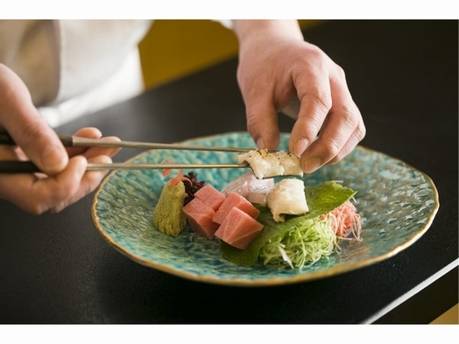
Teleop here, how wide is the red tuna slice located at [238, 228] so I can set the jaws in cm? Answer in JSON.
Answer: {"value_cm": 3.1}
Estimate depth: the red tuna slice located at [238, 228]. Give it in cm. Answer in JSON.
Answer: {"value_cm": 75.2}
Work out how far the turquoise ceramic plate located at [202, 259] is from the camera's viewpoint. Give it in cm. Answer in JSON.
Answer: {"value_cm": 76.0}
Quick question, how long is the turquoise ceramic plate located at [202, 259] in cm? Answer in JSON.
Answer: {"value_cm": 26.7}
